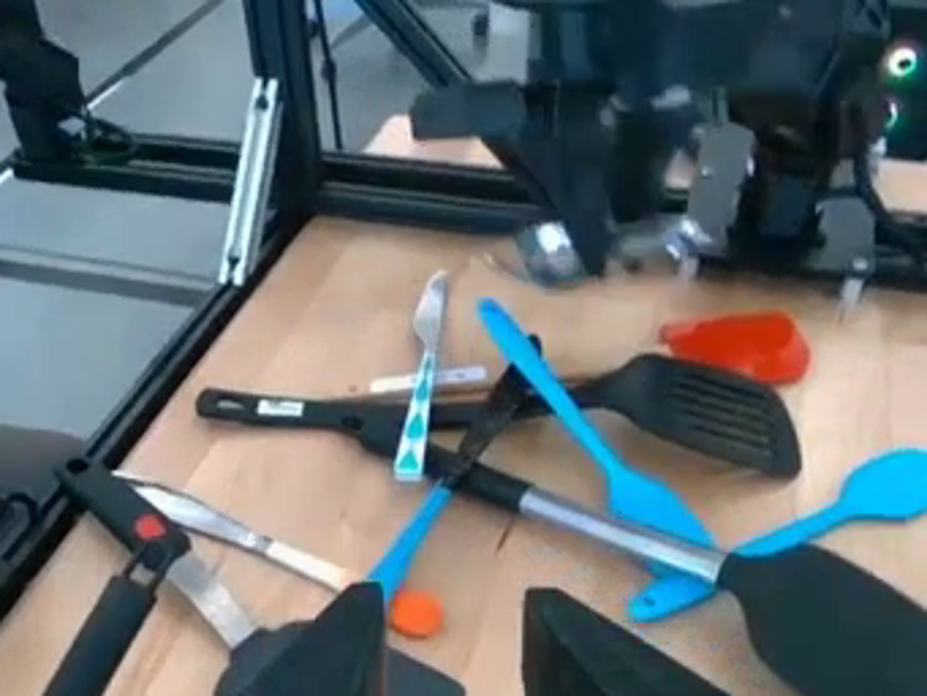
(1) Suppose someone pokes the blue utensil at pixel (640, 498) so it slides left in the picture; does it go away from the centre or toward the centre of the frame?
Solution: Toward the centre
(2) Which way should the wrist shift in the image, right or left, to go from hovering above the teal-handled utensil at pixel (906, 482) to hovering above the blue utensil at pixel (640, 498)?
Solution: Left
(3) Where, left or right, would the teal-handled utensil at pixel (906, 482) be in a left-right mirrored copy of the picture?
Solution: Left
